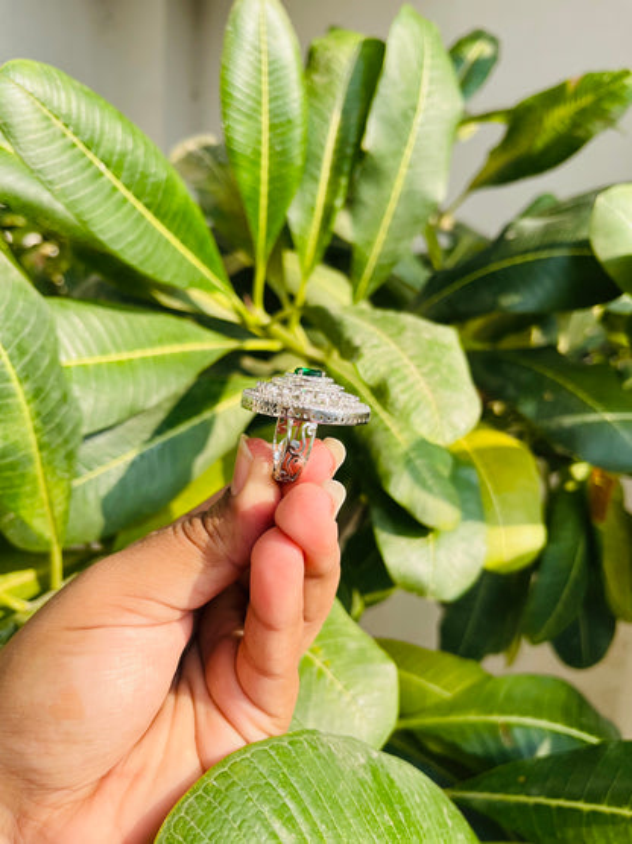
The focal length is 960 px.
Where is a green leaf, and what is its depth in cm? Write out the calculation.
Location: (315, 796)
Opposite edges: (187, 796), (458, 811)
Size in pixels = √((458 - 187)² + (811 - 796)²) = 271 px
True size ≈ 6.0 cm
Distance from the camera = focal length · true size / size in pixels = 960 · 6.0 / 271 = 21.3 cm
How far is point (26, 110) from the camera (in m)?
0.260
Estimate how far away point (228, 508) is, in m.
0.223
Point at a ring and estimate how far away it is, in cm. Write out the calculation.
Location: (301, 414)
Opposite edges: (272, 446), (339, 385)
Size in pixels = √((339 - 272)² + (446 - 385)²) = 91 px
True size ≈ 2.0 cm
Distance from the camera = focal length · true size / size in pixels = 960 · 2.0 / 91 = 21.1 cm
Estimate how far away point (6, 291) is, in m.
0.255
